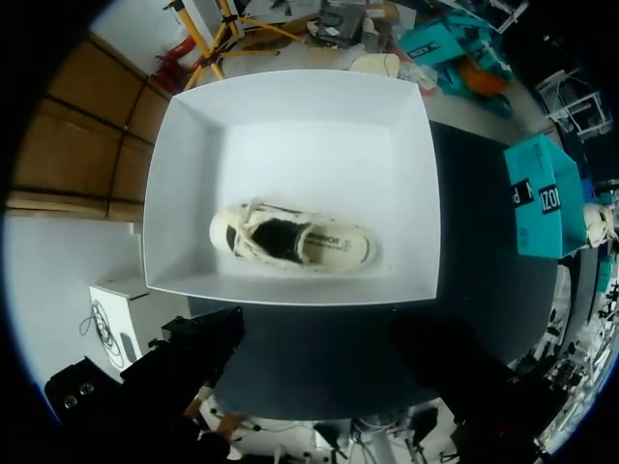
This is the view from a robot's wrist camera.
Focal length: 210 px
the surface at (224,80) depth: 8 inches
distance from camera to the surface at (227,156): 14 inches
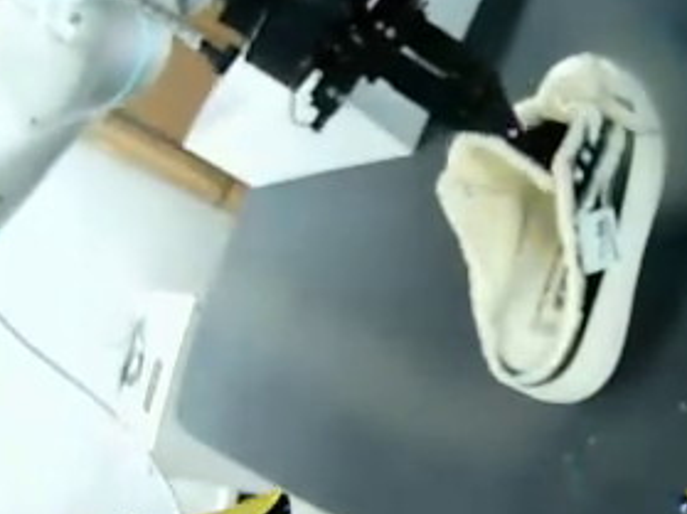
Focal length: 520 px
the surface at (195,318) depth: 49 inches
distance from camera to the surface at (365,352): 18 inches
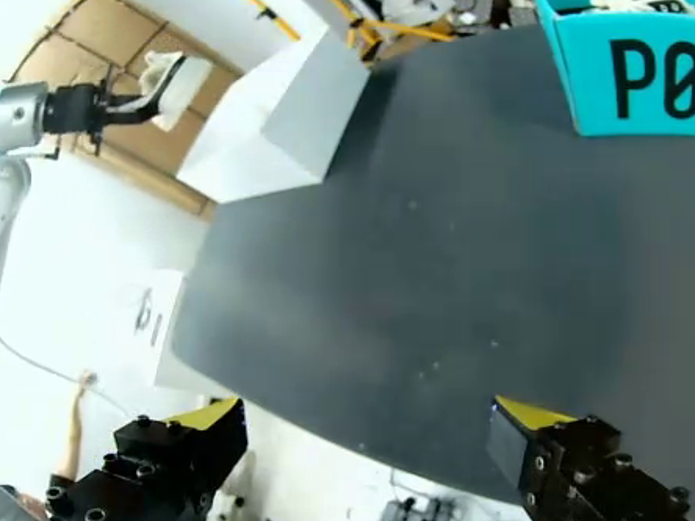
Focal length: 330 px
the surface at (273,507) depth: 48 inches
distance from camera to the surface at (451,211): 14 inches
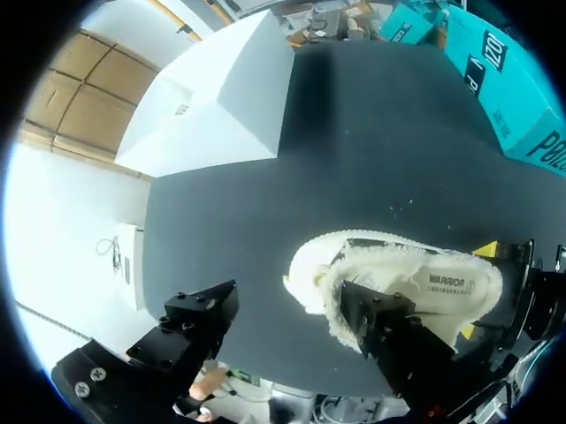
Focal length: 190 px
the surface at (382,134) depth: 9 inches
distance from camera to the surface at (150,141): 8 inches
